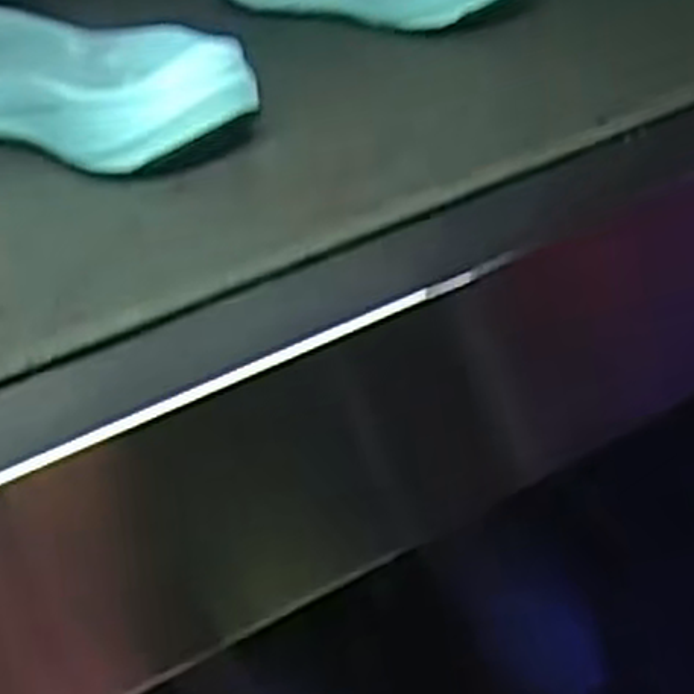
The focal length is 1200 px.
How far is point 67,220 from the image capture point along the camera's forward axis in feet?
1.48

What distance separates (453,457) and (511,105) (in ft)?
1.20

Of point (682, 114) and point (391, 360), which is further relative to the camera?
point (391, 360)

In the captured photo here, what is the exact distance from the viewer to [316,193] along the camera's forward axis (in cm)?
44.8

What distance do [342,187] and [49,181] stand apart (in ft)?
0.41

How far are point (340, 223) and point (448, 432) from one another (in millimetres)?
433

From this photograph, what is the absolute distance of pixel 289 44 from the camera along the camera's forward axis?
61.7 centimetres

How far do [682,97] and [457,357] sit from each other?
0.35m

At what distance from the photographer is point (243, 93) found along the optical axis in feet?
1.60

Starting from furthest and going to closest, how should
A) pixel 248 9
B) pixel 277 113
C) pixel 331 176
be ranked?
pixel 248 9 > pixel 277 113 > pixel 331 176

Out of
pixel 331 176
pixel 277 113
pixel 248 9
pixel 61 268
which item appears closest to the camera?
pixel 61 268

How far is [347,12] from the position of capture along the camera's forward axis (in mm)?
633

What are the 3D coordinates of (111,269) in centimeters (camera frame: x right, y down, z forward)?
(-8.1, -2.7, 41.3)

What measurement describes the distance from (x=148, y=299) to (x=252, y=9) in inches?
12.53

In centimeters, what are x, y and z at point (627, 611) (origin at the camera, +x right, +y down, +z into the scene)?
(19.6, 18.4, 83.5)

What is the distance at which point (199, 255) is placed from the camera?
418mm

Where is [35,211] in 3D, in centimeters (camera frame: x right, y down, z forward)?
(-12.0, -5.2, 46.3)

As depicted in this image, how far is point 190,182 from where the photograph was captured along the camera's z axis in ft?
1.55

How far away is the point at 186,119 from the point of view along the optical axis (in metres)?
0.48

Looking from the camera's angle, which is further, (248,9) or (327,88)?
(248,9)

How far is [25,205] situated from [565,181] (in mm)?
206

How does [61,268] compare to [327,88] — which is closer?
[61,268]

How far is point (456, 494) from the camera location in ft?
2.76
